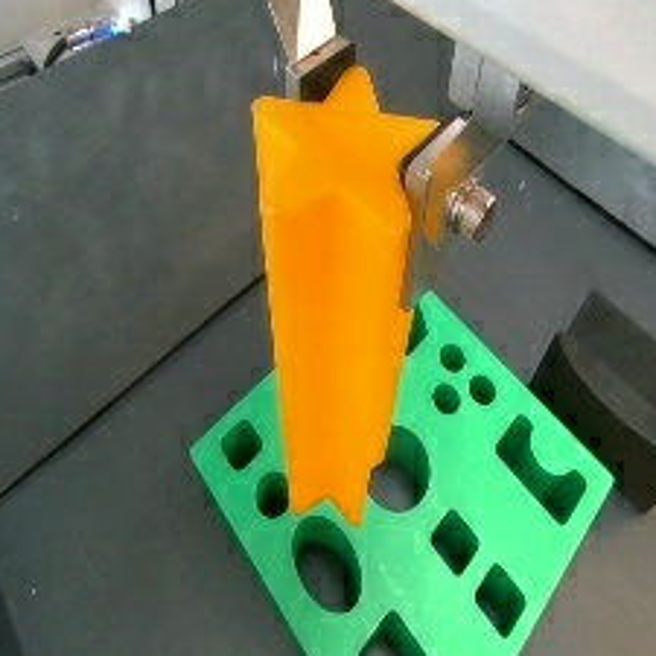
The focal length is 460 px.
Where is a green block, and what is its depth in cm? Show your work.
Pixel: (453, 587)
Edge pixels: (288, 622), (526, 394)
Span in pixels = √((526 − 288)² + (622 − 394)²) = 330 px
Actual span ≈ 22.8 cm
Distance = focal length × actual span / span in pixels = 460 × 22.8 / 330 = 31.8 cm
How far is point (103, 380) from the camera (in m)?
0.412
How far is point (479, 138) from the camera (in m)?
0.110
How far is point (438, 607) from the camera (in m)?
0.301
